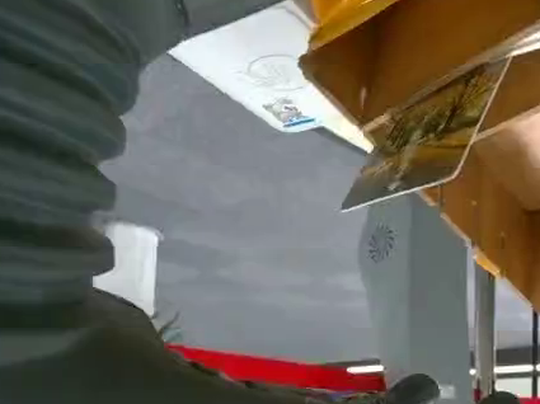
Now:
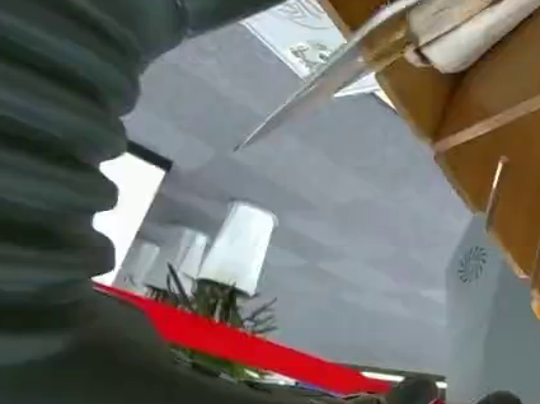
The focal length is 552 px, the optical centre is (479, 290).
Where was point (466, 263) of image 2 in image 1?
[376, 243]
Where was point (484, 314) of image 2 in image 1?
[403, 286]
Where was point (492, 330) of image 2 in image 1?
[413, 300]
